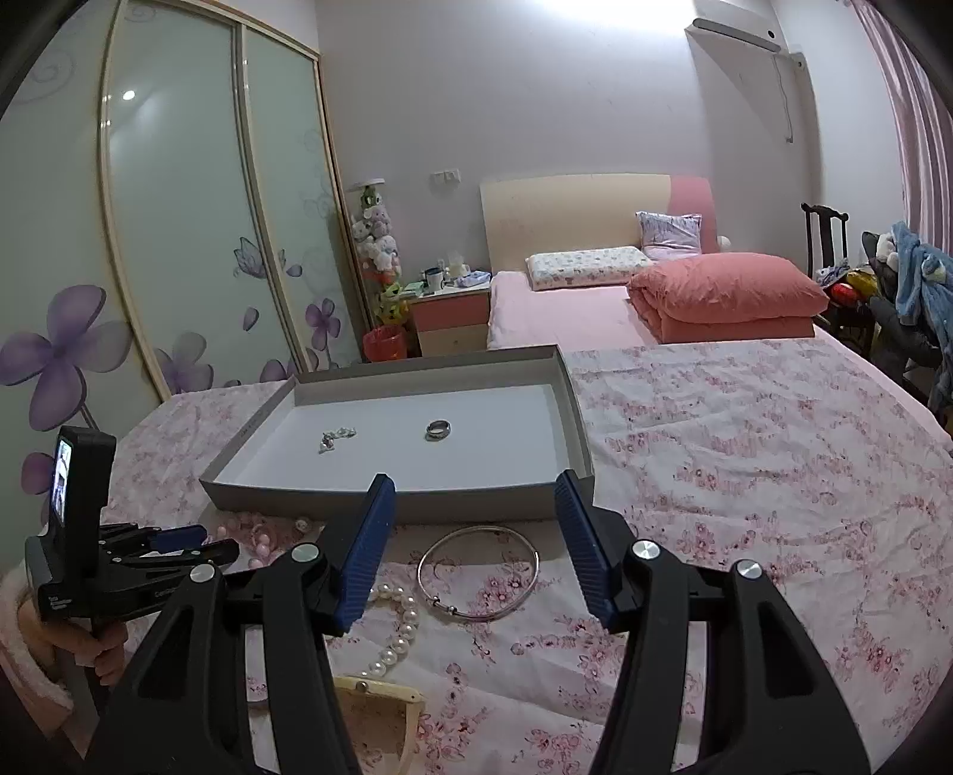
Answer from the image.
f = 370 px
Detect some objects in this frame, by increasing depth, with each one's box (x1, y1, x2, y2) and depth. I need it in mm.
1. white pearl bracelet: [359, 582, 419, 680], 159 mm
2. gray shallow box: [200, 346, 594, 523], 316 mm
3. silver ring: [426, 420, 451, 441], 331 mm
4. pink folded quilt: [628, 253, 829, 343], 927 mm
5. white patterned pillow: [527, 246, 651, 290], 1660 mm
6. white patterned pillow: [636, 211, 702, 261], 1793 mm
7. red trash bin: [363, 325, 407, 362], 1969 mm
8. pink nightstand: [408, 281, 490, 357], 2009 mm

